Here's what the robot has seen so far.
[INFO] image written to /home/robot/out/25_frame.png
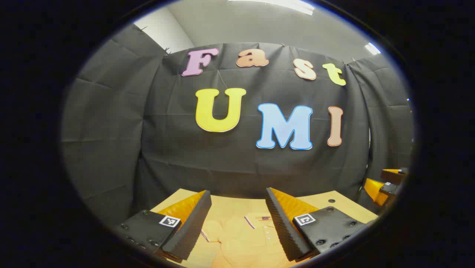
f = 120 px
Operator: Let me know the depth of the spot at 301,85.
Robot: 77.8 cm
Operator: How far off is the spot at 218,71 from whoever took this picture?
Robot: 83.3 cm
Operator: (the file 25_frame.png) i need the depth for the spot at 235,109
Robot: 80.0 cm
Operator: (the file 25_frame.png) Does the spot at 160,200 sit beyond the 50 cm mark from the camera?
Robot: Yep
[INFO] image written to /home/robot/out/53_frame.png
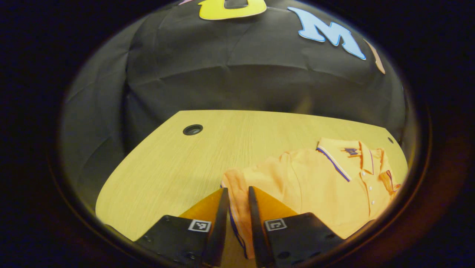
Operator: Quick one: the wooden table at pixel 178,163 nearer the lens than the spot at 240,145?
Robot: Yep
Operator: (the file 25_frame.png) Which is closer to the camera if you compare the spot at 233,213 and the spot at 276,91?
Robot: The spot at 233,213
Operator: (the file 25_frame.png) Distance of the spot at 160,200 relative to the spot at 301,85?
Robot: 166.8 cm
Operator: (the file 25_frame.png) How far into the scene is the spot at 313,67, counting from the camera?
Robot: 77.3 cm
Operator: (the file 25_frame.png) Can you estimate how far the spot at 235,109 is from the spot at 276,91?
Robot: 34.9 cm
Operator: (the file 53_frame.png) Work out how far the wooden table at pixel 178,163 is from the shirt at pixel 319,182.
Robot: 24.4 cm
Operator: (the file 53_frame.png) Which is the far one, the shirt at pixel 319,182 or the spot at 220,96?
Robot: The spot at 220,96
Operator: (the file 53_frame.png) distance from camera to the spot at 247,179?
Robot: 16.0 cm
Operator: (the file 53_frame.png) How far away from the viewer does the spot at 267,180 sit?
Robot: 15.6 cm
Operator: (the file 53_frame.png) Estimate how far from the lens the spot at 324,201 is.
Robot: 10.9 cm
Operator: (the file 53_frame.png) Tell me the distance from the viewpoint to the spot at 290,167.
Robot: 16.9 cm
